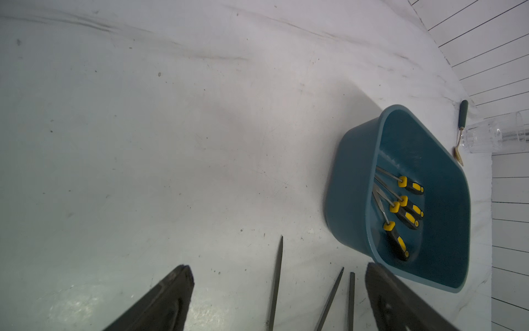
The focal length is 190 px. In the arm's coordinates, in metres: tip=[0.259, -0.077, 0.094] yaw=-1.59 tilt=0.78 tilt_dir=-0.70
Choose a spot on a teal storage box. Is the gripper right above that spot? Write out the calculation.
Teal storage box: at (392, 143)
Going straight down, the gripper lands at: (223, 236)
Error right in the picture ≈ 0.223 m
Error up in the picture ≈ 0.097 m
Picture right, in the arm's axes = (cos(yaw), sin(yaw)) = (cos(-1.59), sin(-1.59)) = (-0.019, -1.000)
Picture up, in the arm's axes = (-sin(yaw), cos(yaw)) = (1.000, -0.019)
Move = error right × picture right + error up × picture up = 0.223 × (-0.019, -1.000) + 0.097 × (1.000, -0.019) = (0.093, -0.225) m
Goal = tip + move = (0.259, -0.077) + (0.093, -0.225) = (0.352, -0.302) m
Length of the move = √(0.093² + (-0.225)²) = 0.243 m
Lined up (within 0.02 m)? 0.243 ≥ 0.02, so no
